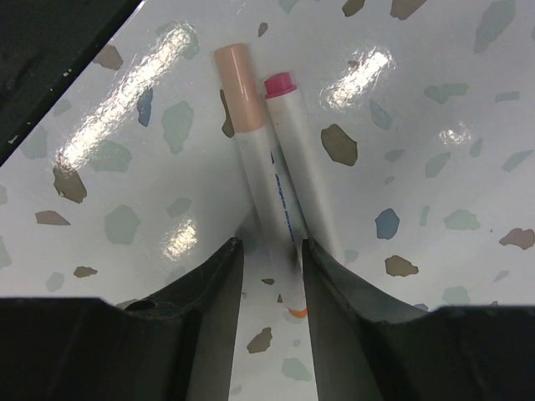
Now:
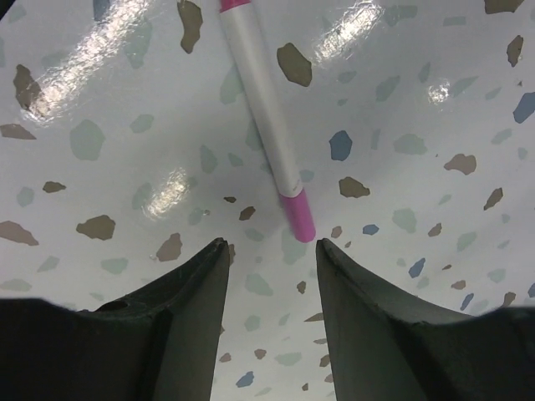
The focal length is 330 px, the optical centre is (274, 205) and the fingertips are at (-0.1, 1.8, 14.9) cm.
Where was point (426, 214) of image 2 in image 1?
[481, 291]
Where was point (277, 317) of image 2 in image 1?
out of view
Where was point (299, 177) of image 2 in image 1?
[344, 256]
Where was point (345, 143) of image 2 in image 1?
[392, 221]
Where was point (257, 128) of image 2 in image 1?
[301, 207]
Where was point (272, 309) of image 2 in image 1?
[310, 394]
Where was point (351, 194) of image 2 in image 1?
[398, 273]
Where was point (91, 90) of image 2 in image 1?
[130, 176]
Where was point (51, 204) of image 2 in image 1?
[80, 289]
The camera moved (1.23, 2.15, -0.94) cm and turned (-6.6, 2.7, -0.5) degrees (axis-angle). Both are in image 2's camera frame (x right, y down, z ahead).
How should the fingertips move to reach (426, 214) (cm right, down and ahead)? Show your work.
In image 1: (481, 291)
Lens distortion: small
Corrected for the turn = (481, 291) rotated by (6.6, -2.7, 0.5) degrees = (455, 251)
Disparity in y = 251 - 214 = 37 px
Pixels from centre = 251 - 205 = 46 px
Depth = (focal length × move down - pixels from centre × move ahead) / disparity = (330 × 2.15 - 46 × (-0.94)) / 37 = (709.5 - (-43.24)) / 37 = 752.74 / 37 = 20.3 cm
Right of the camera = (x - centre x) × depth / focal length = (426 - 274) × 20.3 / 330 = 9.4 cm
Down from the camera = (y - centre y) × depth / focal length = (214 - 205) × 20.3 / 330 = 0.6 cm
From the fingertips = (right, down, depth) - fingertips = (9.4, 0.6, 20.3) - (-0.1, 1.8, 14.9) = (9.5, -1.2, 5.4) cm
Between the fingers? no
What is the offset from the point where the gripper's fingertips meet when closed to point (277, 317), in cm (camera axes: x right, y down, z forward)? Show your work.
In image 1: out of view, so can't triangulate
Estimated depth ≈ 21.8 cm
Right of the camera = (x - centre x) × depth / focal length = (277 - 274) × 21.8 / 330 = 0.2 cm
Down from the camera = (y - centre y) × depth / focal length = (317 - 205) × 21.8 / 330 = 7.4 cm
From the fingertips = (right, down, depth) - fingertips = (0.2, 7.4, 21.8) - (-0.1, 1.8, 14.9) = (0.3, 5.6, 6.9) cm
Between the fingers? no
